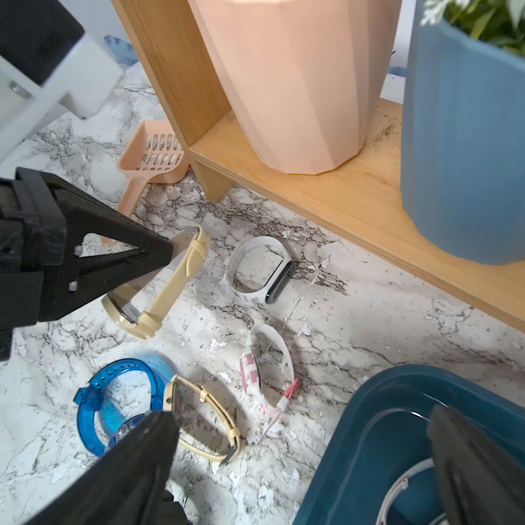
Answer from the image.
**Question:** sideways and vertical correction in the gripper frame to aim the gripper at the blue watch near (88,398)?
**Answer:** left: 0.167 meters; down: 0.112 meters

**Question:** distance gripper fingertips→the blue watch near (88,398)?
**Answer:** 0.226 meters

